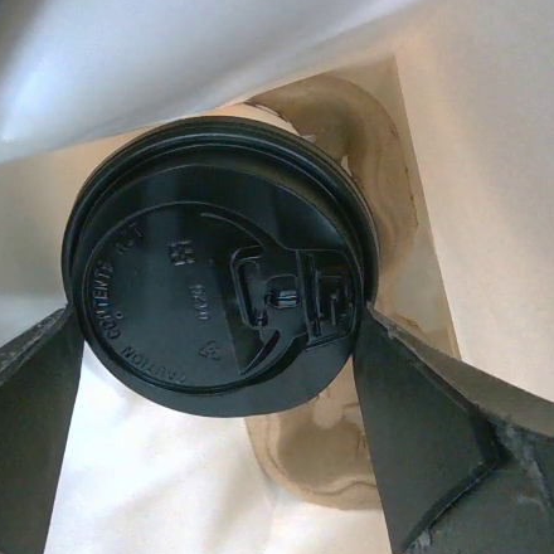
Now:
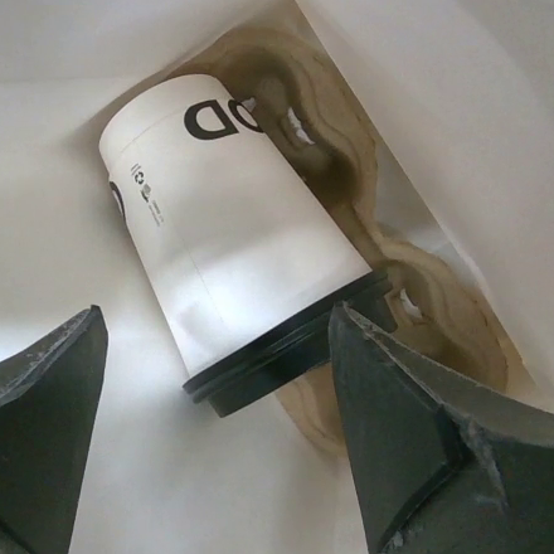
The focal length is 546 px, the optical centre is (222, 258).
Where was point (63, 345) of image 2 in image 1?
on the gripper
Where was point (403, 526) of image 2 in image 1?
on the gripper
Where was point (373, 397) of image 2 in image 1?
on the gripper
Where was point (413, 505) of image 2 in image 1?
on the gripper
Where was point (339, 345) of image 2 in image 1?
on the gripper
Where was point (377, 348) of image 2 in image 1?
on the gripper
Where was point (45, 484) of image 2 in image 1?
on the gripper
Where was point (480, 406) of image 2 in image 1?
on the gripper
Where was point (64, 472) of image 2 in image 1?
on the gripper
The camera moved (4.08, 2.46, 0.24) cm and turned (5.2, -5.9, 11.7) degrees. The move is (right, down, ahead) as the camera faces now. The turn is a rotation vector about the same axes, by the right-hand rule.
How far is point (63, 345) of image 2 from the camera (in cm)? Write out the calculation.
Same point in image 1: it moves with the camera, so can't triangulate
Depth ~ 11.3 cm
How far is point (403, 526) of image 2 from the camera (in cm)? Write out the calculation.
Same point in image 1: it moves with the camera, so can't triangulate
Depth ~ 9.1 cm
